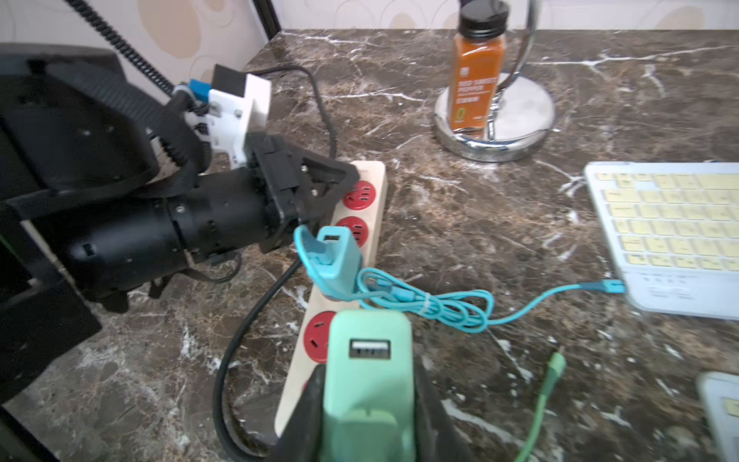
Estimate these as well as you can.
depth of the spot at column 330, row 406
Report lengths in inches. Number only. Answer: 3
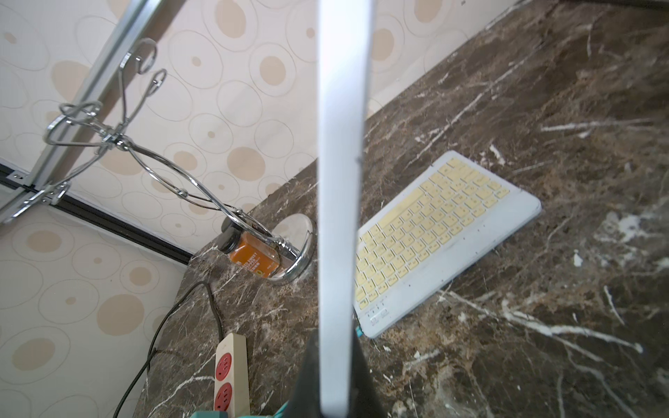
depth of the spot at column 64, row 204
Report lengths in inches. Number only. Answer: 25
